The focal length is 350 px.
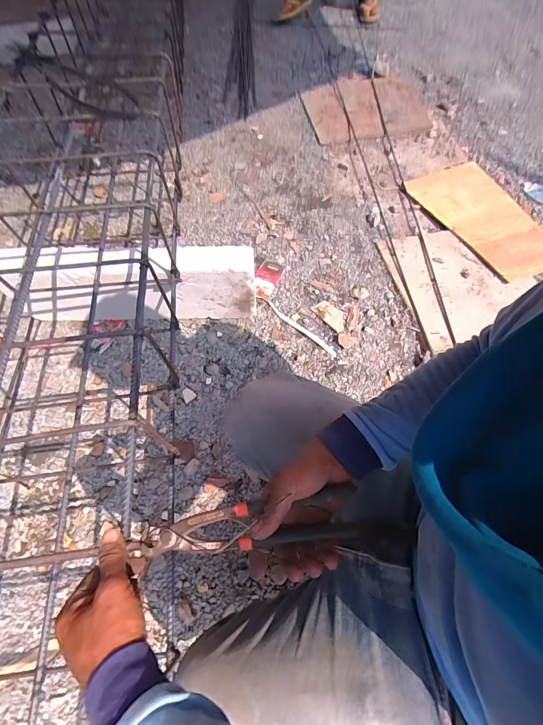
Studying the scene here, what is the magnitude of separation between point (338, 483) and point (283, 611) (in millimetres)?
213

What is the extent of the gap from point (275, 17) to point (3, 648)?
257.6 centimetres

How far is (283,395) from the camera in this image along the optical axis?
54.2 centimetres

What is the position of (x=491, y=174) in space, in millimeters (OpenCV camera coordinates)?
(812, -693, 1276)

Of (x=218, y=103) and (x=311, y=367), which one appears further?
(x=218, y=103)

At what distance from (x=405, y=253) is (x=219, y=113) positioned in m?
0.947

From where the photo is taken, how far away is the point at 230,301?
0.857 metres

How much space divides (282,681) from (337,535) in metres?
0.190

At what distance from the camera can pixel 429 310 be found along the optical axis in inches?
36.94

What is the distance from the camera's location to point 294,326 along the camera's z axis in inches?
36.51

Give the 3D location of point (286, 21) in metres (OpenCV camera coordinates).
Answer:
(0.076, -1.728, 1.757)

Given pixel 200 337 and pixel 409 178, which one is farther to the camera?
pixel 409 178

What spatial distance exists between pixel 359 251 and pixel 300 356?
0.396 meters

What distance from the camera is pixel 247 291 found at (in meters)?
0.827

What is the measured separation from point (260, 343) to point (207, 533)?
17.97 inches

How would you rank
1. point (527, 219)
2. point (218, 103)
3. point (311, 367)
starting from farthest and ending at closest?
1. point (218, 103)
2. point (527, 219)
3. point (311, 367)

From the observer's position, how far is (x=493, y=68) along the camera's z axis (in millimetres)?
1719

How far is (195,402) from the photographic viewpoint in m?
0.831

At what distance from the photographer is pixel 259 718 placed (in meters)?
0.373

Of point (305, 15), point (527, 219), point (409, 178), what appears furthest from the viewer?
point (305, 15)

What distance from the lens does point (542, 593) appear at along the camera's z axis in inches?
4.43

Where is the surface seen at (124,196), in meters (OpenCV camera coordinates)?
(-0.492, -0.556, 1.162)

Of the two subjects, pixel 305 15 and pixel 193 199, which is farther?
pixel 305 15
